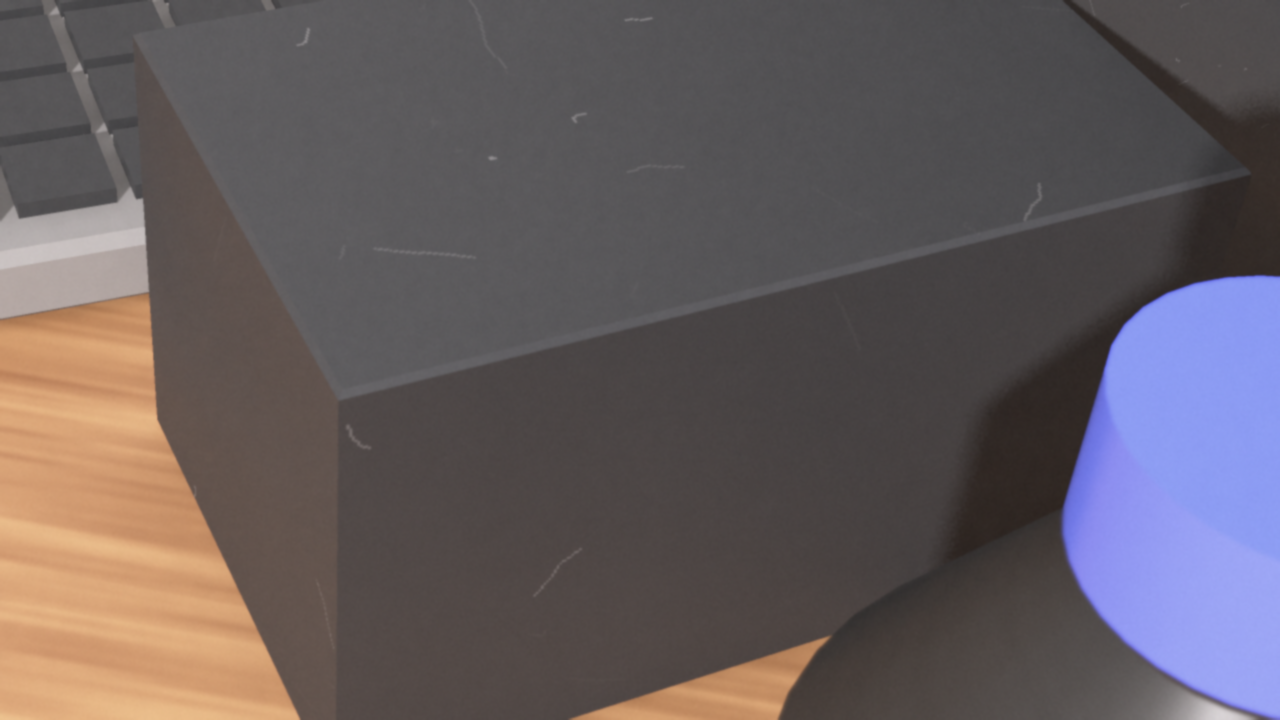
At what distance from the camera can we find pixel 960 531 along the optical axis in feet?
1.075

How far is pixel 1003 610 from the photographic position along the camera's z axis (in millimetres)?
164

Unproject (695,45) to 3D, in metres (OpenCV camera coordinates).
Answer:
(0.008, -0.044, 0.315)

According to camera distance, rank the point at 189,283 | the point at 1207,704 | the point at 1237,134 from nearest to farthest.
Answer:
1. the point at 1207,704
2. the point at 189,283
3. the point at 1237,134

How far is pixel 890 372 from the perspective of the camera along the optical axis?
0.973 feet

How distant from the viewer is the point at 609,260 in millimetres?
276

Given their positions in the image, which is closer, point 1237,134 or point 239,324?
point 239,324

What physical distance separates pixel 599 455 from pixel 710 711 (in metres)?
0.055

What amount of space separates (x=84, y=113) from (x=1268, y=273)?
0.669ft

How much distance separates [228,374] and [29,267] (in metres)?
0.075

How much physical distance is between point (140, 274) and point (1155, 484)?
25.5 centimetres

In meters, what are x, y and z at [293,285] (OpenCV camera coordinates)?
(-0.041, -0.009, 0.267)

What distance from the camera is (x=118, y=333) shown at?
36.7 cm

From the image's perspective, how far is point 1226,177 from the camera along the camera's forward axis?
30.3cm

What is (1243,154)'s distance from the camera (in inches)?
14.50

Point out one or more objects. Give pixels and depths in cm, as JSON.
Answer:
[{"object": "box", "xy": [635, 318], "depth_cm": 26.9}]

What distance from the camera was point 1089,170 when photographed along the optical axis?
30.1cm

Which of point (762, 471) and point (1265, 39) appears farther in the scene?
point (1265, 39)
